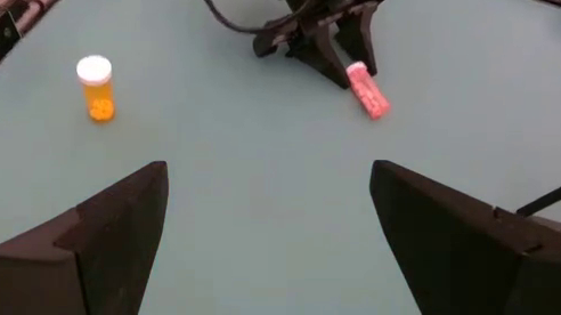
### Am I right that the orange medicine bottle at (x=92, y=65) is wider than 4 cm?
no

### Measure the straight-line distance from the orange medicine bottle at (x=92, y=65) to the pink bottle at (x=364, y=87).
27.9 cm

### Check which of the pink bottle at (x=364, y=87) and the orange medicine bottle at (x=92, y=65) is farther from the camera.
the pink bottle

